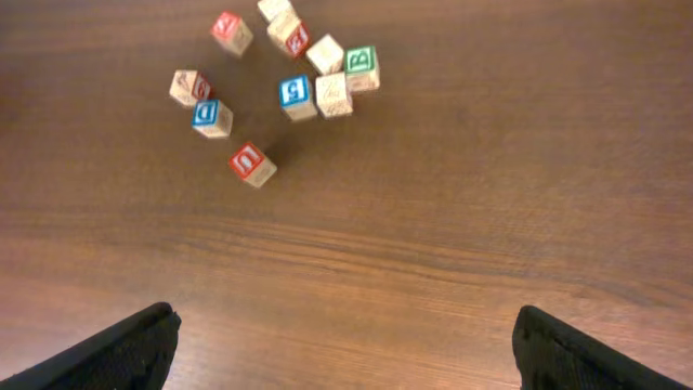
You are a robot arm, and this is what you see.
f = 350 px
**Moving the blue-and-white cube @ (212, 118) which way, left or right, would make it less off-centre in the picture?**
Right

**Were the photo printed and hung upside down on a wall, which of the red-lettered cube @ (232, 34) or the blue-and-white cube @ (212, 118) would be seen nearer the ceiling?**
The blue-and-white cube

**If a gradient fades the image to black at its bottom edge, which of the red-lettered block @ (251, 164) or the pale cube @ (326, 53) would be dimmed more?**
The red-lettered block

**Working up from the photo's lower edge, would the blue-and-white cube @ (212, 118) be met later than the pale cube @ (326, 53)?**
No

